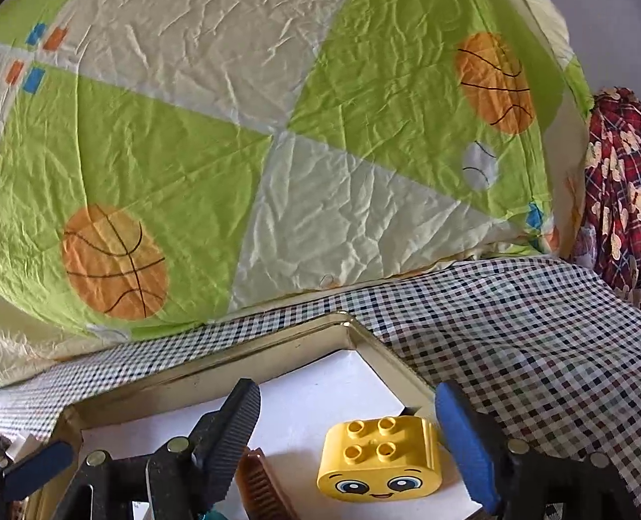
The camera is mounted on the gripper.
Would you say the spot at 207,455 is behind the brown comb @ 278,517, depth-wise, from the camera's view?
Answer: Nope.
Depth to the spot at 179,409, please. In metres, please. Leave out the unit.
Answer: 0.227
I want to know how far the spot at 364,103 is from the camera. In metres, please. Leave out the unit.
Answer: 0.322
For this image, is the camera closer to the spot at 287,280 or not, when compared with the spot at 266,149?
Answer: Nope.
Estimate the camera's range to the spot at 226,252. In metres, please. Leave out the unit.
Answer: 0.344
